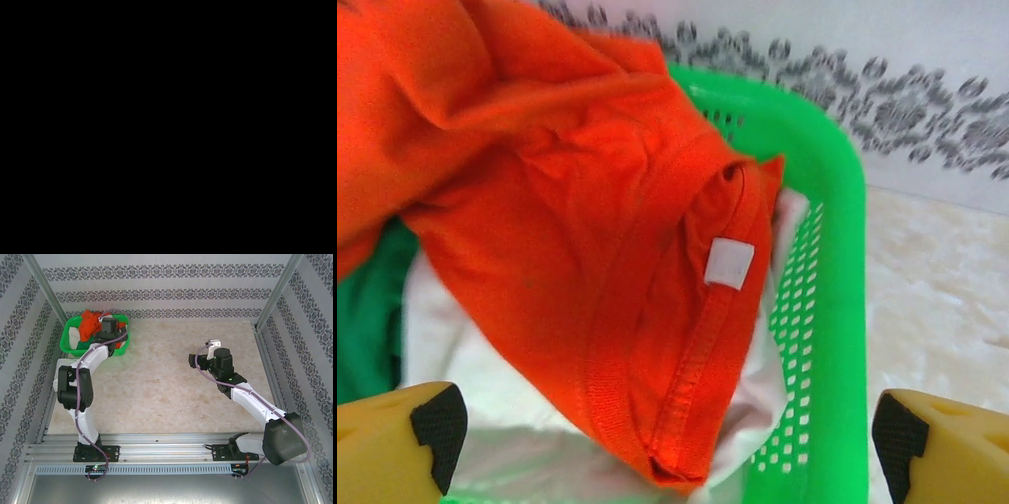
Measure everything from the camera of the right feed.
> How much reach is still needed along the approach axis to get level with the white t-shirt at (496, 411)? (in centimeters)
5.1 cm
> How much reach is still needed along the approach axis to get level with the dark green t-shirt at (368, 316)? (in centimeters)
6.4 cm
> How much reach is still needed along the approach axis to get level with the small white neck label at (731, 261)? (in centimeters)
11.1 cm
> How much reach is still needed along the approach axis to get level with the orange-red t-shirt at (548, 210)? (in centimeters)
10.9 cm
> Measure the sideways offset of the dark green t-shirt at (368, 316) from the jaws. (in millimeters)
left: 118 mm
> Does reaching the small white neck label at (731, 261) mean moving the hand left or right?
right
